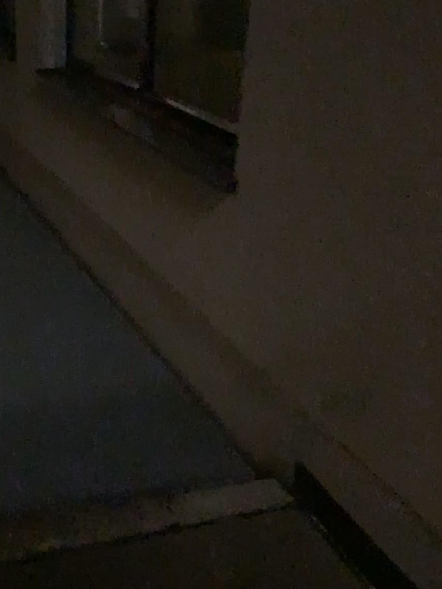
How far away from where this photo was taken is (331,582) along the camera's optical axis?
205cm

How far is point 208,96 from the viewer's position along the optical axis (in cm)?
395

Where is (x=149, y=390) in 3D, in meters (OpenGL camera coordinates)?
(-0.26, -0.35, -2.97)

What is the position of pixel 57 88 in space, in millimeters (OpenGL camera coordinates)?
(-884, 1109, -4491)

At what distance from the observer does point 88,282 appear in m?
4.01

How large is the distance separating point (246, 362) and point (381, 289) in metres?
0.80

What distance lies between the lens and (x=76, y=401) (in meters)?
2.83

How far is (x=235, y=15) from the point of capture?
12.2ft

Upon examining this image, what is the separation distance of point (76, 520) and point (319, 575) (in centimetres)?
67

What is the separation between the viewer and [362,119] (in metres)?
1.96

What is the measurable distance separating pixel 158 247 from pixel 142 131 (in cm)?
48

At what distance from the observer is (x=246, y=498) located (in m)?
2.37

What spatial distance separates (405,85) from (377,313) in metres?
0.52

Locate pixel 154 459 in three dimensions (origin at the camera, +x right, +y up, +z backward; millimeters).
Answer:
(-209, -514, -2523)

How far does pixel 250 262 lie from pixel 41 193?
266cm

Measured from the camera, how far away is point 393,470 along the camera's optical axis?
1957 millimetres

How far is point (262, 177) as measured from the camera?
246cm
